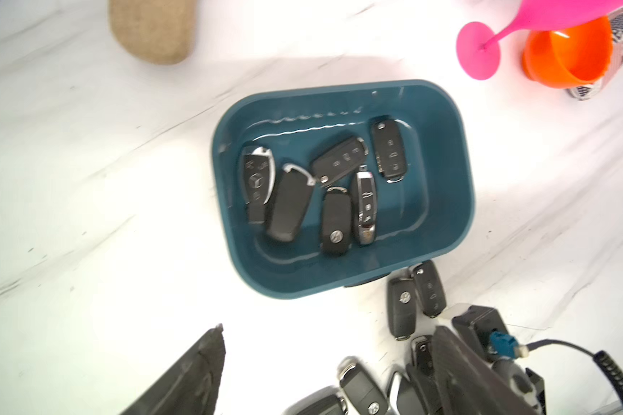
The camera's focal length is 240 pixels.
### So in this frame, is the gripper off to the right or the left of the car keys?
Left.

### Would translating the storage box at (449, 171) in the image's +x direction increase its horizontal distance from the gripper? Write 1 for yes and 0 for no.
1

